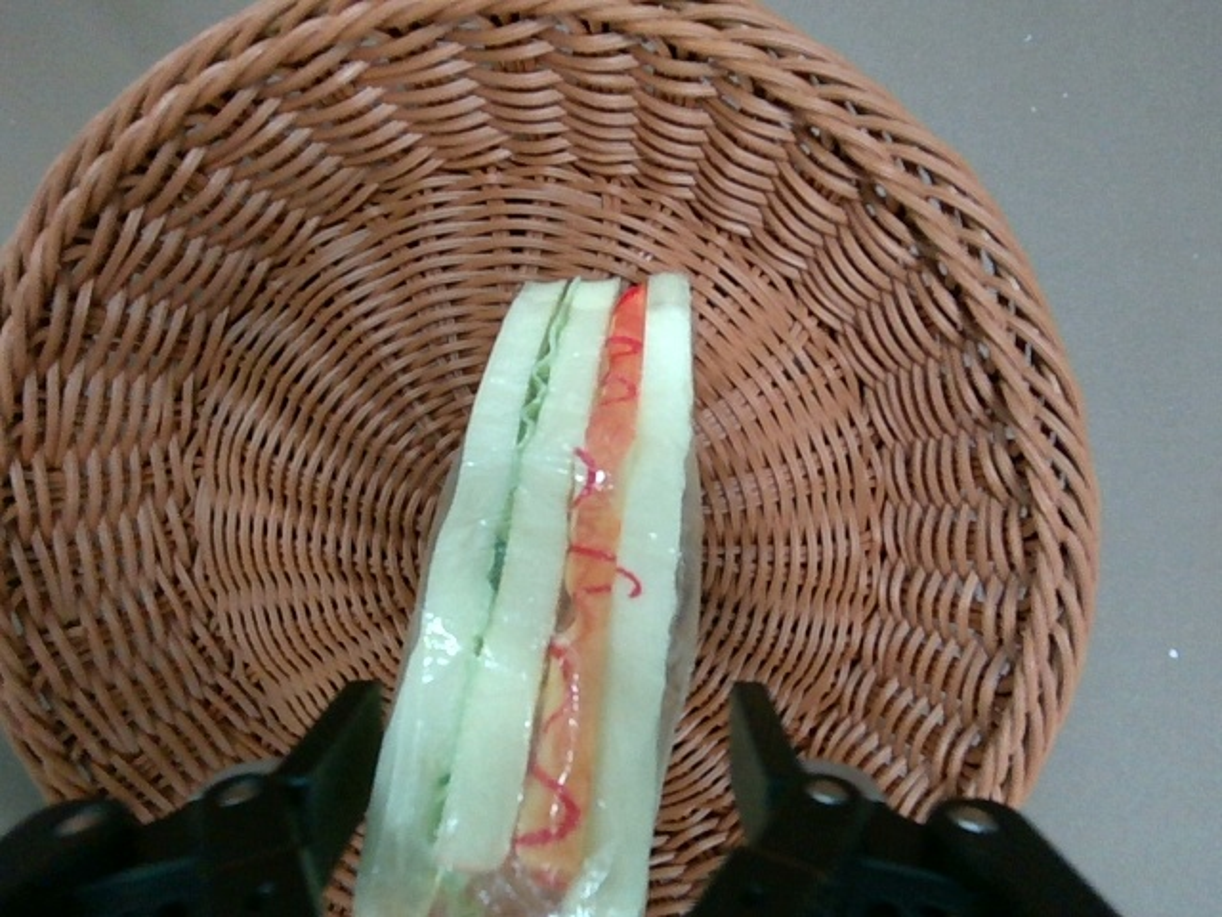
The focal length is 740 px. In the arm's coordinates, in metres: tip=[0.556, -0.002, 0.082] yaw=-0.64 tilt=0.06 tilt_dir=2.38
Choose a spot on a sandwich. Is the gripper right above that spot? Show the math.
Sandwich: pixel (562, 574)
Where the gripper would land: (561, 705)
Gap right in the picture ≈ 0.003 m
Gap up in the picture ≈ 0.035 m
Picture right, in the arm's axes = (cos(yaw), sin(yaw)) = (cos(-0.64), sin(-0.64)) = (0.802, -0.597)
Picture up, in the arm's axes = (-sin(yaw), cos(yaw)) = (0.597, 0.802)
Move = gap right × picture right + gap up × picture up = 0.003 × (0.802, -0.597) + 0.035 × (0.597, 0.802) = (0.023, 0.026) m
Goal = tip + move = (0.556, -0.002) + (0.023, 0.026) = (0.579, 0.024) m
Distance to move = √(0.023² + 0.026²) = 0.035 m
Lined up (within 0.02 m)? 0.035 ≥ 0.02, so no
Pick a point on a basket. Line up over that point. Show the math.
Basket: pixel (230, 383)
Where the gripper would land: (561, 705)
Gap right in the picture ≈ -0.111 m
Gap up in the picture ≈ 0.069 m
Picture right, in the arm's axes = (cos(yaw), sin(yaw)) = (cos(-0.64), sin(-0.64)) = (0.802, -0.597)
Picture up, in the arm's axes = (-sin(yaw), cos(yaw)) = (0.597, 0.802)
Move = gap right × picture right + gap up × picture up = -0.111 × (0.802, -0.597) + 0.069 × (0.597, 0.802) = (-0.048, 0.122) m
Goal = tip + move = (0.556, -0.002) + (-0.048, 0.122) = (0.508, 0.120) m
Distance to move = √((-0.048)² + 0.122²) = 0.131 m
Lined up before the move (within 0.02 m)? 0.131 ≥ 0.02, so no
